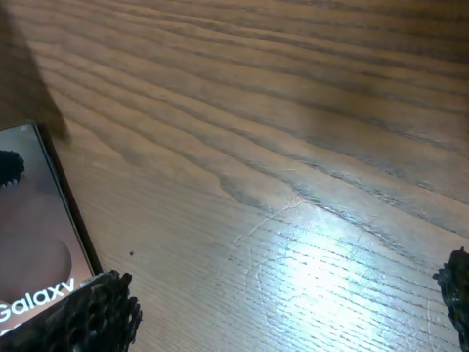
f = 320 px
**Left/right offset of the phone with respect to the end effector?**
Left by 17.5 cm

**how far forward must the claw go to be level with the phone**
10.7 cm

